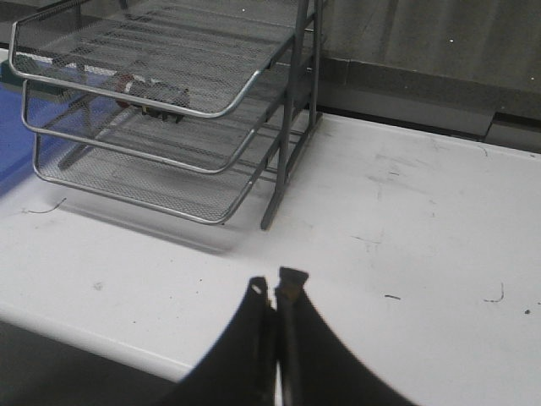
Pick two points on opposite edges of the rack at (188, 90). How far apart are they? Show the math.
Physical size ≈ 37.2 cm
Opposite edges: (22, 114), (317, 114)
Size in the image = 317 - 22 = 295 px
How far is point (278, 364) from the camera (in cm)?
9.7
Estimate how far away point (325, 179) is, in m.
0.56
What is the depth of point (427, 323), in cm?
39.3
